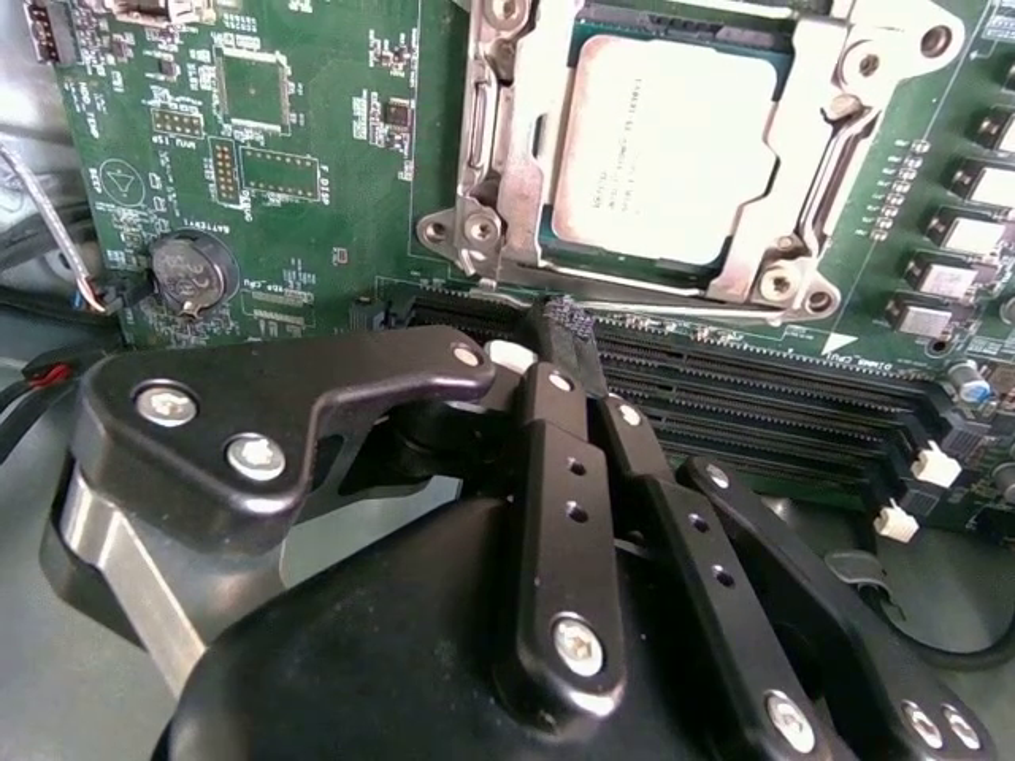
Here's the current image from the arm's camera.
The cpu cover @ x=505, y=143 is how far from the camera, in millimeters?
Roughly 136 millimeters
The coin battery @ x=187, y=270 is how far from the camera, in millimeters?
Roughly 167 millimeters
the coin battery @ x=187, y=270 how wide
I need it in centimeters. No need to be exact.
Roughly 2 centimeters
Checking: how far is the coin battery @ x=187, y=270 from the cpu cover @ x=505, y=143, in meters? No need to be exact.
Roughly 0.09 meters
